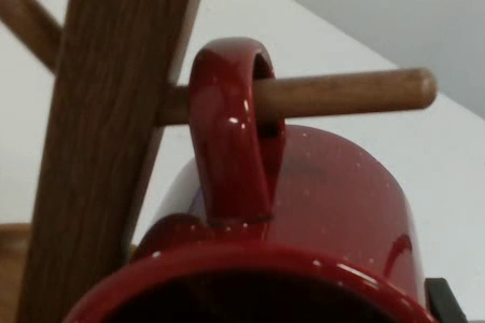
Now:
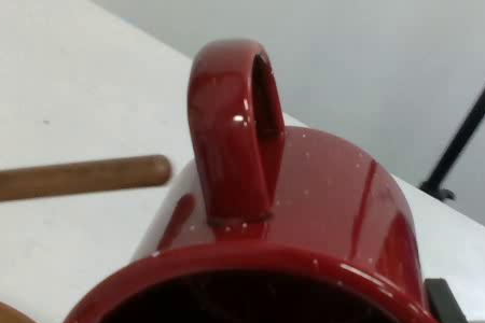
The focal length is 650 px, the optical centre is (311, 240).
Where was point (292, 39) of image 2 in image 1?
[424, 17]
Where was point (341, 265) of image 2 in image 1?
moved
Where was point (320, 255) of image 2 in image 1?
moved
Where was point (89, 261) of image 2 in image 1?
hidden
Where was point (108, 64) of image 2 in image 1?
[252, 26]
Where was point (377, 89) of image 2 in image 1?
out of view
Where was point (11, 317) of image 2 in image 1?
hidden
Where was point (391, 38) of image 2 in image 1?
out of view
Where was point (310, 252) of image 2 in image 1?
moved
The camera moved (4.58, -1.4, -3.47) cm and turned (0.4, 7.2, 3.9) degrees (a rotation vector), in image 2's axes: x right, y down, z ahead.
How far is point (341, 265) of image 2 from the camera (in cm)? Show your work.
Match in image 1: it moved, so can't triangulate
Estimated depth ≈ 12.4 cm
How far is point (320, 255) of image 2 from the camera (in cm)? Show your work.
Match in image 1: it moved, so can't triangulate
Estimated depth ≈ 12.4 cm
